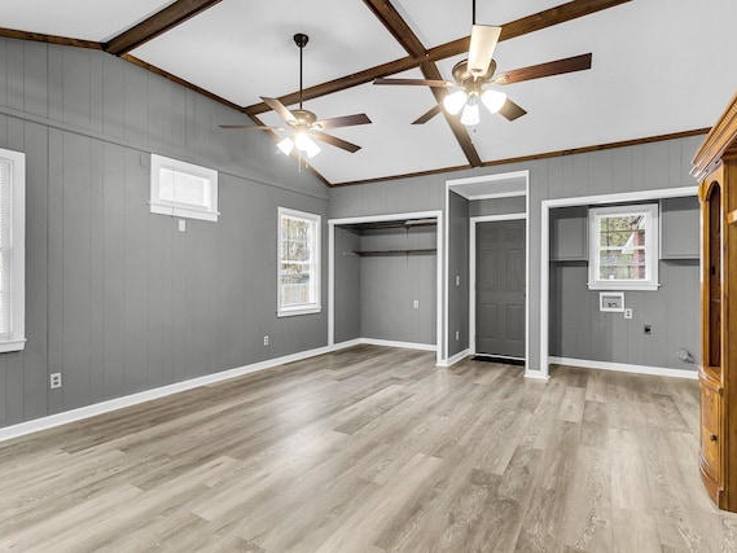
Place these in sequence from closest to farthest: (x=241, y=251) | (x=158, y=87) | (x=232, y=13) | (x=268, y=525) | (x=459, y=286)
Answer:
(x=268, y=525), (x=232, y=13), (x=158, y=87), (x=241, y=251), (x=459, y=286)

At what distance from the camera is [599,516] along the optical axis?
2.27 metres

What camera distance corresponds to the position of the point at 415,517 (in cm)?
223

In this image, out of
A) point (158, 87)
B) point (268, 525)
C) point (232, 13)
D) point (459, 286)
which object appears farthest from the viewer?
point (459, 286)

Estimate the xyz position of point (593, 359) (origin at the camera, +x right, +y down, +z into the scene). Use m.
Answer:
(3.17, 1.17, 5.78)

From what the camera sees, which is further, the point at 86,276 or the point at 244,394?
the point at 244,394

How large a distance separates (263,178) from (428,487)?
445 cm

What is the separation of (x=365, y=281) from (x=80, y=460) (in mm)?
5449

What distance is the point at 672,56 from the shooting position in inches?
140

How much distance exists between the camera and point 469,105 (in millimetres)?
3068

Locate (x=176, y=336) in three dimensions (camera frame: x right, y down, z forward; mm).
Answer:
(-2153, 667, 4456)

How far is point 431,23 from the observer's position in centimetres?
337

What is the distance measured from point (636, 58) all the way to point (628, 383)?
3.57 m

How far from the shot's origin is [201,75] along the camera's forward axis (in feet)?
14.1

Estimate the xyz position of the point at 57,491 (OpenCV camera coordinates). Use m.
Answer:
(-1.90, 1.31, 2.40)

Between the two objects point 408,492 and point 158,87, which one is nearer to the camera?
point 408,492

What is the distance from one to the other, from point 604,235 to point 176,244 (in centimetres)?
556

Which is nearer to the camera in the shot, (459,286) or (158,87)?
(158,87)

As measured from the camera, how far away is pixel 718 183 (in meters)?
2.43

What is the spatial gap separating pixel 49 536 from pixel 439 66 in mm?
4509

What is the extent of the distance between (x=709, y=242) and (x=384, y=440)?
2625 mm

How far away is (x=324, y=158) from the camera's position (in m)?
6.19

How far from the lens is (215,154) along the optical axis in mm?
4870
